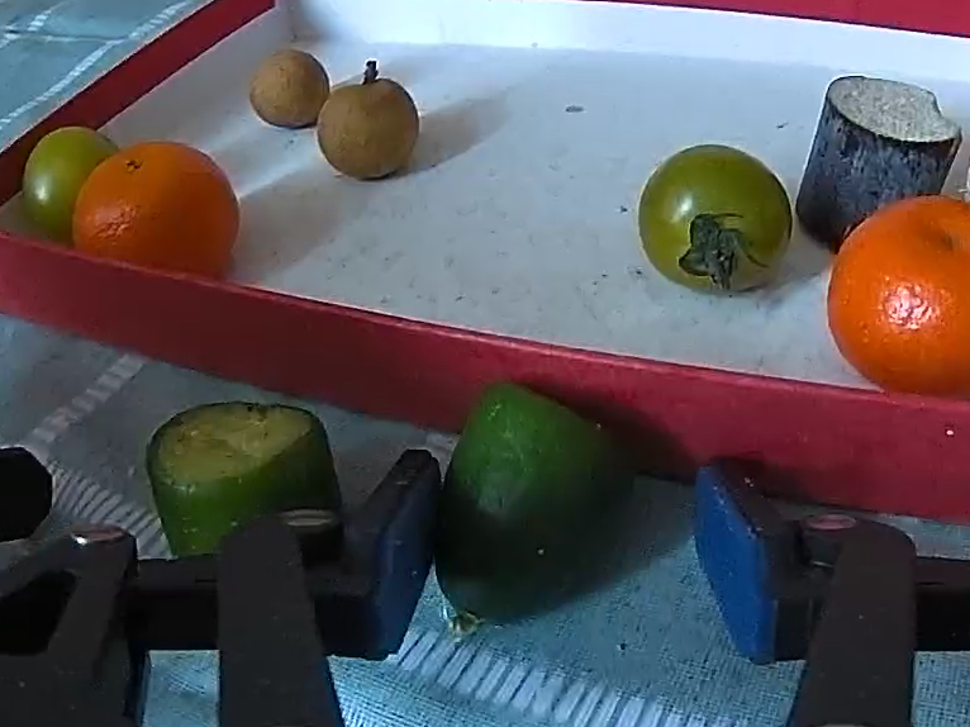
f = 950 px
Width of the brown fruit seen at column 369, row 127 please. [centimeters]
3.0
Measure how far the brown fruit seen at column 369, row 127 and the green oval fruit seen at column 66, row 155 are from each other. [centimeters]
9.0
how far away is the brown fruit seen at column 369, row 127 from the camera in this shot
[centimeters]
26.0
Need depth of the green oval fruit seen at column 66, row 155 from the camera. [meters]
0.244
